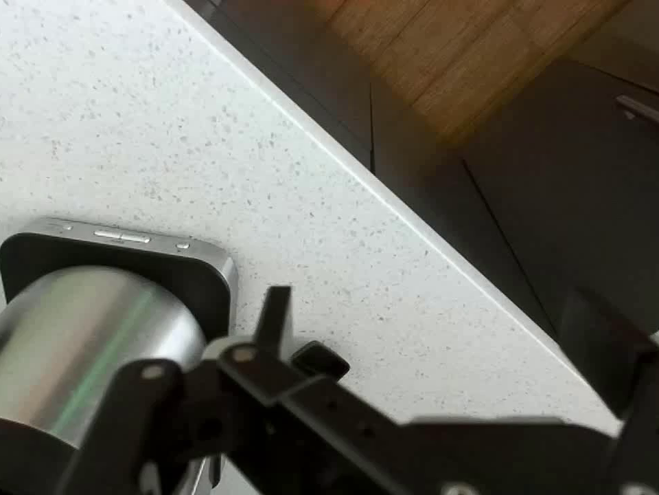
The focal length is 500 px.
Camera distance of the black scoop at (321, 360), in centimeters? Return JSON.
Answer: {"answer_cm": 40.6}
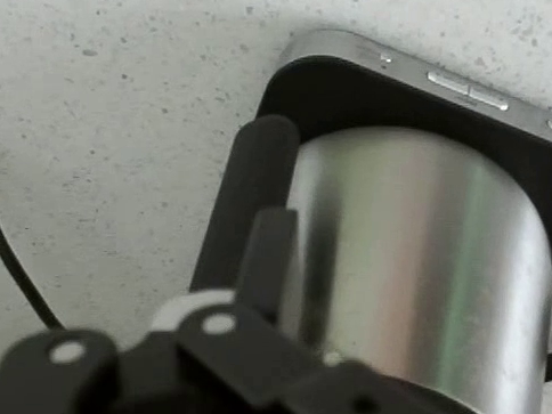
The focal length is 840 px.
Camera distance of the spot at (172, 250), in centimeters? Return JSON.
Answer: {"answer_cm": 50.9}
